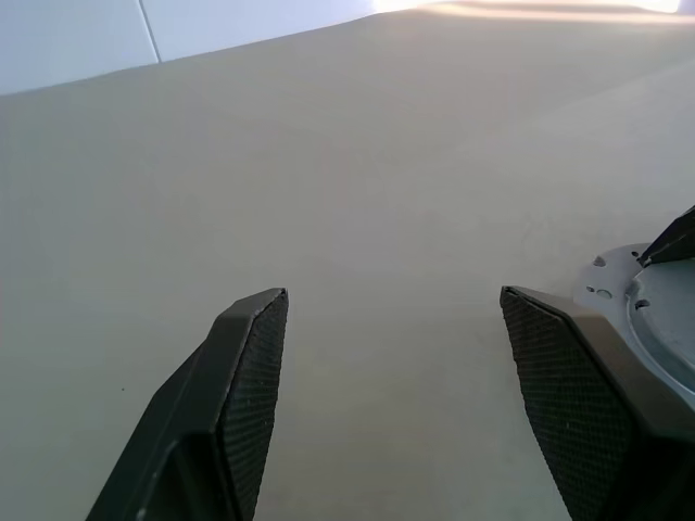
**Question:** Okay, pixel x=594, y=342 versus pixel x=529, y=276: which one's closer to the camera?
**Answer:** Pixel x=594, y=342

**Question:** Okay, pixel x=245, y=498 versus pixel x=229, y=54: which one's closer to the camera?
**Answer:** Pixel x=245, y=498

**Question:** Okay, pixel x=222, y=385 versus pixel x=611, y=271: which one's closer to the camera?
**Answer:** Pixel x=222, y=385

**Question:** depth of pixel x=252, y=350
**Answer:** 73 mm

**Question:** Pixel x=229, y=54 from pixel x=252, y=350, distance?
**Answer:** 557 mm

